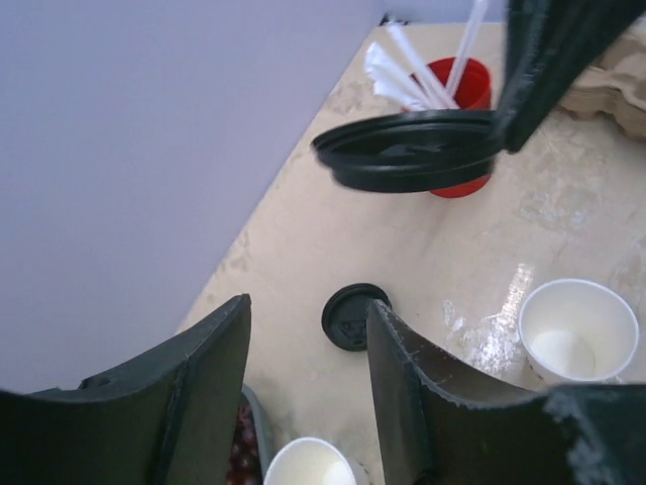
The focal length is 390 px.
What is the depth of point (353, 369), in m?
0.492
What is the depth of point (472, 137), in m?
0.179
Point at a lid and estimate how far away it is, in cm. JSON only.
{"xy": [344, 317], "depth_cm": 52.1}
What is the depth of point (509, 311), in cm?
46.0
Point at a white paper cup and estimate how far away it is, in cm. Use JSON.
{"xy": [577, 327], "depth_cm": 40.8}
